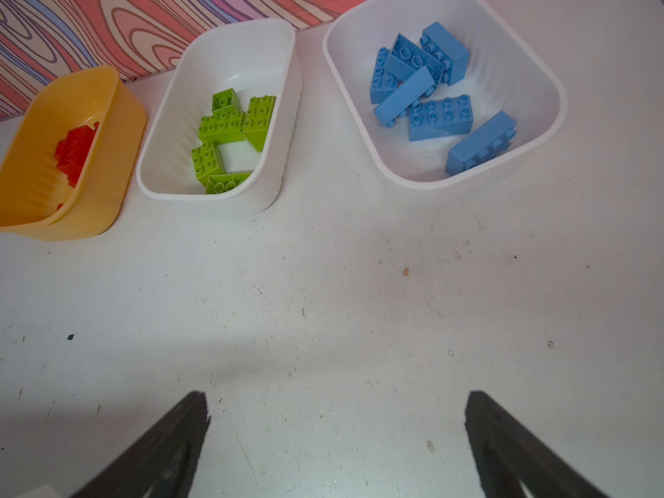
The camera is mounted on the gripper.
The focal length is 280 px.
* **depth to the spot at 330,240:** 30.4 cm
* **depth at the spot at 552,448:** 20.6 cm
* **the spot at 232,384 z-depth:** 27.8 cm
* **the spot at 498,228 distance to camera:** 26.7 cm
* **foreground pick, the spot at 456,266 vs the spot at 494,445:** The spot at 494,445
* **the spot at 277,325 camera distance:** 28.7 cm
